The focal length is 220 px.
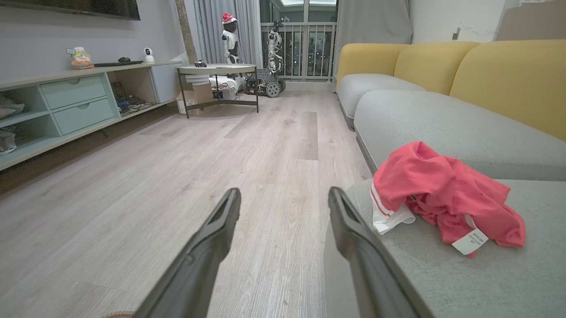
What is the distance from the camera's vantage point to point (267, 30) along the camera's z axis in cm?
366.4

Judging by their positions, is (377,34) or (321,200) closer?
(321,200)

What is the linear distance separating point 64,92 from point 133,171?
0.62 meters

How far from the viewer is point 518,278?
259 mm

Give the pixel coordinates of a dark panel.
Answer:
(88,7)

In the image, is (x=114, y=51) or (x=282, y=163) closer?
(x=282, y=163)

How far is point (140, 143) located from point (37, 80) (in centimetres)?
68.6

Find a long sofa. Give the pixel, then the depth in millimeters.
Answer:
(441, 119), 877 millimeters

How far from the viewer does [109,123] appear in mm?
1587

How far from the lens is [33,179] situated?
4.042 ft

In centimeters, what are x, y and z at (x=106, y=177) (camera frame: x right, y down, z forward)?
(-99.6, 9.8, 123.9)

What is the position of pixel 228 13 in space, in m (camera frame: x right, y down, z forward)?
(-0.824, -2.232, 3.323)

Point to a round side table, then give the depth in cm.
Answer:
(216, 69), 214.9 cm

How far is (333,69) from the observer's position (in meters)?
3.64

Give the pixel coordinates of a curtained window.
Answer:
(304, 44)

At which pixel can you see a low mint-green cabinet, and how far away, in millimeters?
[79,103], 1363 millimeters

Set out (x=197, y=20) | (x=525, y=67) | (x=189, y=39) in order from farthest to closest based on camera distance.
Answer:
(x=197, y=20)
(x=189, y=39)
(x=525, y=67)

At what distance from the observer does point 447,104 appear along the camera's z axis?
43.33 inches

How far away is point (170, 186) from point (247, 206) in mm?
453

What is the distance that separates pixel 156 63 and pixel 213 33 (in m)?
1.77

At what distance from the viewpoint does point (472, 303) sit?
245 millimetres

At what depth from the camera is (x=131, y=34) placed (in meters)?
2.15
